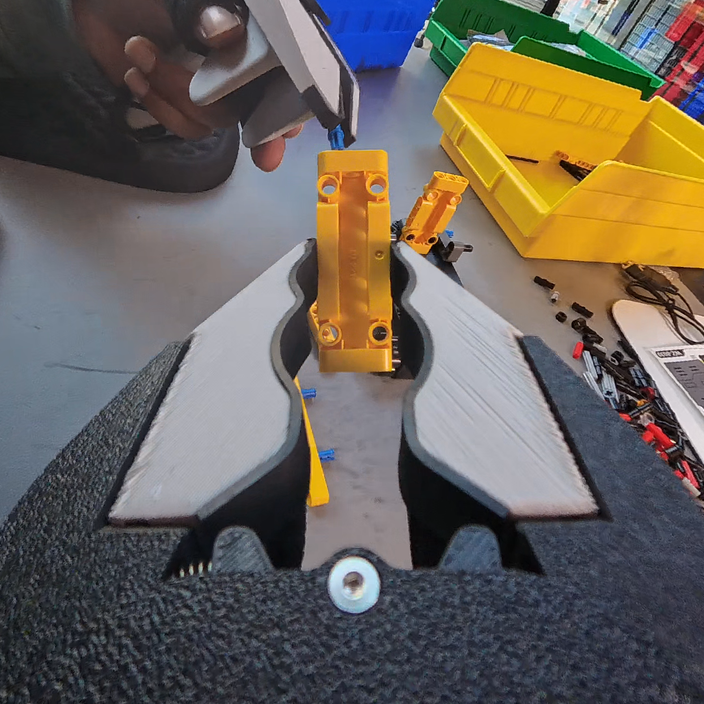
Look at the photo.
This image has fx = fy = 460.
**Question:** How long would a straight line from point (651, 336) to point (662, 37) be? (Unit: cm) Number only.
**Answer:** 573.3

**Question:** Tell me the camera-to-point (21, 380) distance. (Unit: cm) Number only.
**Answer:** 19.3

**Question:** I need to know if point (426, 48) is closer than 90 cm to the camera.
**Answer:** yep

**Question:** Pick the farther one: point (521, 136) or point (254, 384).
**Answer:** point (521, 136)

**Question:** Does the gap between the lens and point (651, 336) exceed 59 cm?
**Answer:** nope

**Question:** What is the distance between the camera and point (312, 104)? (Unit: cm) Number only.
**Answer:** 14.8

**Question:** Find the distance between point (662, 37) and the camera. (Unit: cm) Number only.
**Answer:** 414.8

